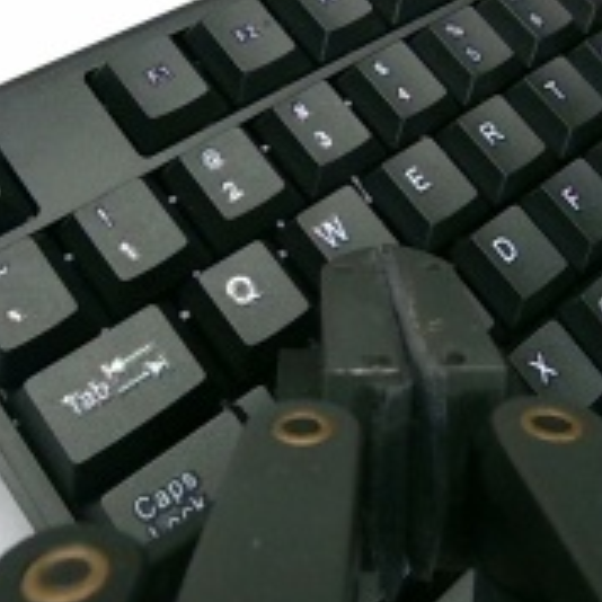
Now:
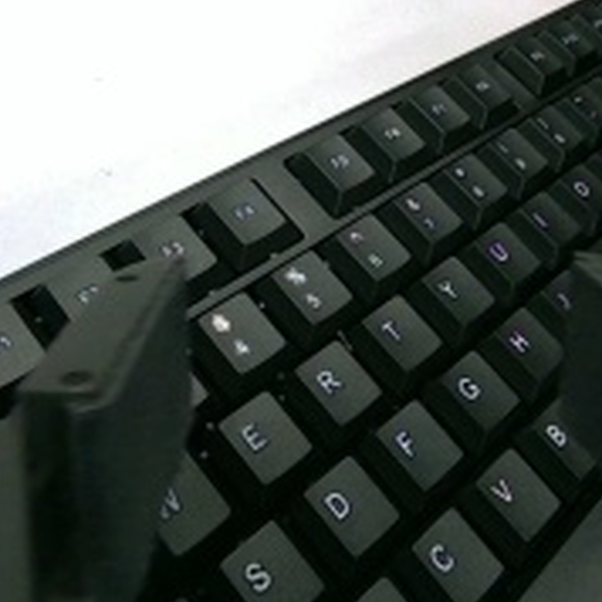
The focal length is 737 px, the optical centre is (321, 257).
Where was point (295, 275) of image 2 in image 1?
[454, 29]
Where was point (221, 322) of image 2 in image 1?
[381, 69]
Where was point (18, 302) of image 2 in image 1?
[177, 38]
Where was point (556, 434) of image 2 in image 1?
out of view
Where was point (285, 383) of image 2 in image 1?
[448, 131]
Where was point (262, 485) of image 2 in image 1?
[428, 224]
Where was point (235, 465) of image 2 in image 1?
[399, 205]
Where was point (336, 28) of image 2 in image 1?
out of view
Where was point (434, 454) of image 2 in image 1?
out of view
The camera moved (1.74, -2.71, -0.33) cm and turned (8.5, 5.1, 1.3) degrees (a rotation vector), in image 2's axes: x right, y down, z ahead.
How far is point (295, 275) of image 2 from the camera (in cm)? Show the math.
Match in image 1: (454, 29)
Lens distortion: small
Corrected for the turn = (454, 29) rotated by (-8.5, -5.1, -1.3) degrees = (380, 144)
Disparity in y = 144 - 275 = -131 px
Pixels from centre = 144 - 257 = -113 px
Depth = (focal length * move down - pixels from centre * move ahead) / disparity = (737 * (-2.71) - (-113) * (-0.33)) / (-131) = (-1997.27 - 37.29) / (-131) = -2034.56 / (-131) = 15.5 cm
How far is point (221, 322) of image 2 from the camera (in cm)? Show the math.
Match in image 1: (381, 69)
Lens distortion: small
Corrected for the turn = (381, 69) rotated by (-8.5, -5.1, -1.3) degrees = (312, 182)
Disparity in y = 182 - 322 = -140 px
Pixels from centre = 182 - 257 = -75 px
Depth = (focal length * move down - pixels from centre * move ahead) / disparity = (737 * (-2.71) - (-75) * (-0.33)) / (-140) = (-1997.27 - 24.75) / (-140) = -2022.02 / (-140) = 14.4 cm
